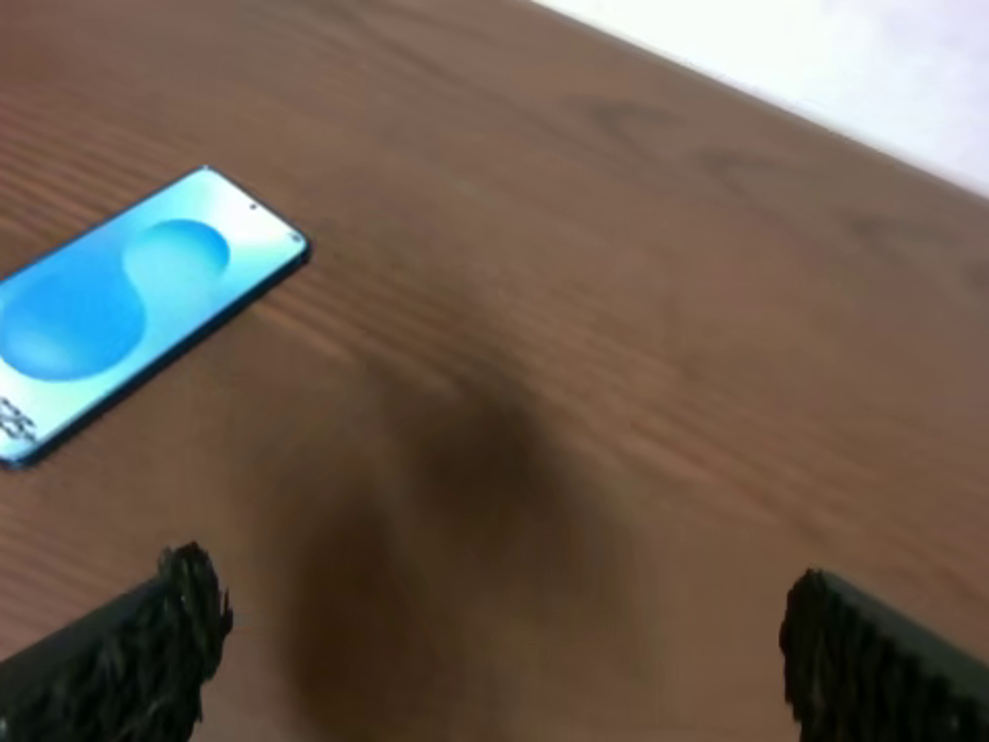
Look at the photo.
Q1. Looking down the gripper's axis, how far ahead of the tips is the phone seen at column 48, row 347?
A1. ~176 millimeters

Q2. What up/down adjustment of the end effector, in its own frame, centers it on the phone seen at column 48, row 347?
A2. down 38 millimeters

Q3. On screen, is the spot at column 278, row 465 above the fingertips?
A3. yes

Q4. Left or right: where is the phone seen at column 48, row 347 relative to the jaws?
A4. left

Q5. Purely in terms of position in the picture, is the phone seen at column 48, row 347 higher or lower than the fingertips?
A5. higher

